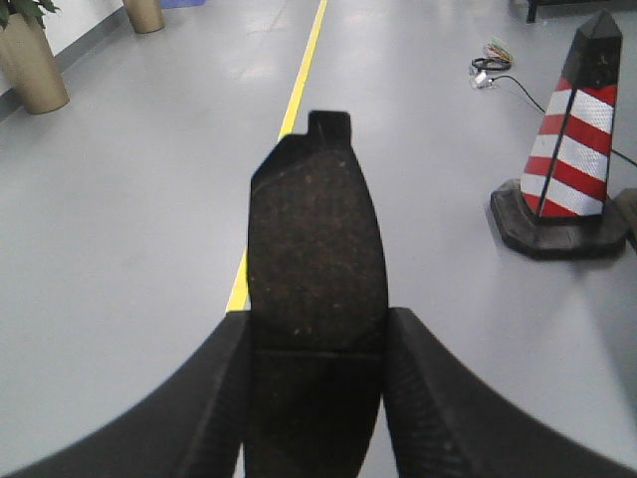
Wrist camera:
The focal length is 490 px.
Find which of the spot at pixel column 595, row 447 and the spot at pixel column 500, row 419 lies farther from the camera.
Options: the spot at pixel column 500, row 419 | the spot at pixel column 595, row 447
Answer: the spot at pixel column 595, row 447
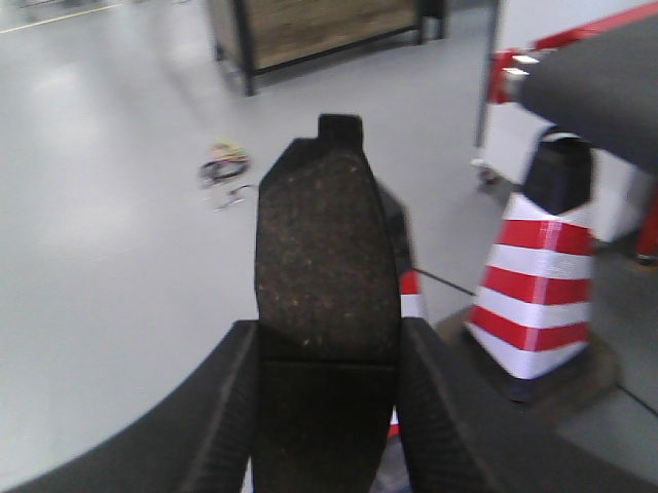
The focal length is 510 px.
Find which of the spot at pixel column 629, row 280 and the spot at pixel column 114, row 248 lies farther from the camera.
Options: the spot at pixel column 114, row 248 | the spot at pixel column 629, row 280
Answer: the spot at pixel column 114, row 248
